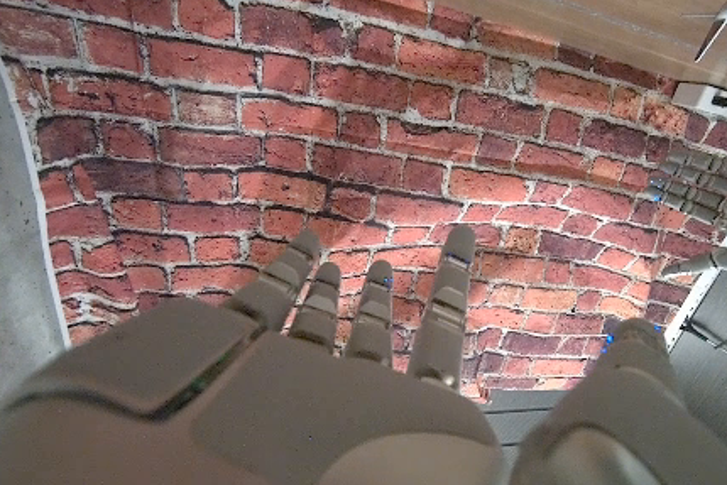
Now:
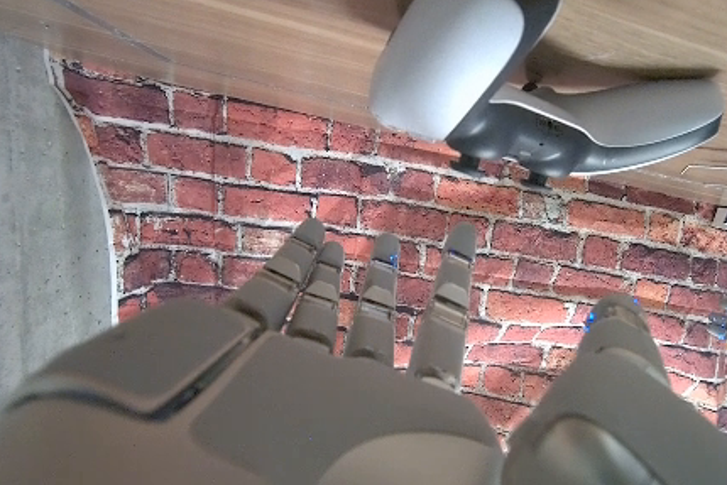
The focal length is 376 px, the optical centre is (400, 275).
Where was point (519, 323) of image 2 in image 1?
[481, 202]
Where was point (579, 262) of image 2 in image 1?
[542, 138]
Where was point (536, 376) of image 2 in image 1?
[494, 254]
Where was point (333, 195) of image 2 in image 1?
[281, 54]
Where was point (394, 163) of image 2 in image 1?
[350, 16]
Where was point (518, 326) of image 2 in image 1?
[479, 205]
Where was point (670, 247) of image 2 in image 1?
[630, 124]
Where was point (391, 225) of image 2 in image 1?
[348, 94]
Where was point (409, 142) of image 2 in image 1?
out of view
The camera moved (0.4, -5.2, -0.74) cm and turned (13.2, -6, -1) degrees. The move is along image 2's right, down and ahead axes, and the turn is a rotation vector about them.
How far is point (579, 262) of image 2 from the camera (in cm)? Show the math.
Match in image 1: (542, 138)
Lens distortion: small, but non-square pixels can throw off triangulation
Estimated depth ≈ 81.3 cm
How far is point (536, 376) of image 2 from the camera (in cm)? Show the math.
Match in image 1: (494, 254)
Lens distortion: small, but non-square pixels can throw off triangulation
Estimated depth ≈ 89.2 cm
